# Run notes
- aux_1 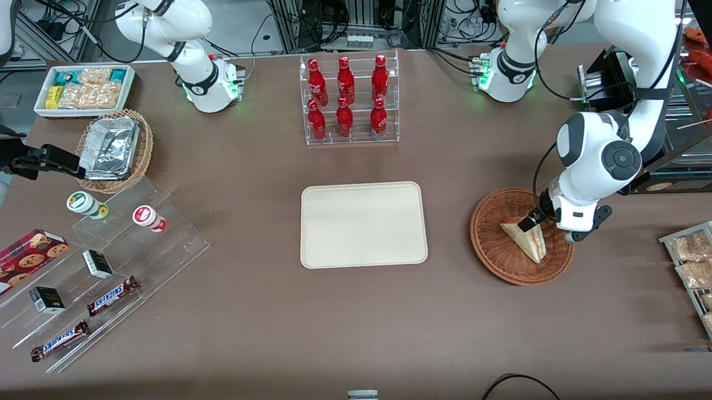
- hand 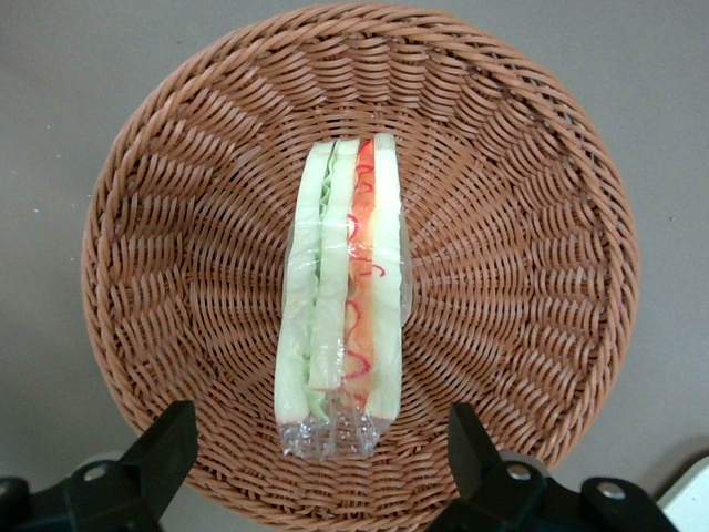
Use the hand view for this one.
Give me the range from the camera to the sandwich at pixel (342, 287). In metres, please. roughly 0.178 m
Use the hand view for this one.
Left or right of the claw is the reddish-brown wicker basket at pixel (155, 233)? left
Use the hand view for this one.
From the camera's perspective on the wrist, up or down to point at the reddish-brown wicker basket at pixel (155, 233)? up
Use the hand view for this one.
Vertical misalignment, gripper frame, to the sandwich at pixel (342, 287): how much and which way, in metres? up by 0.043 m
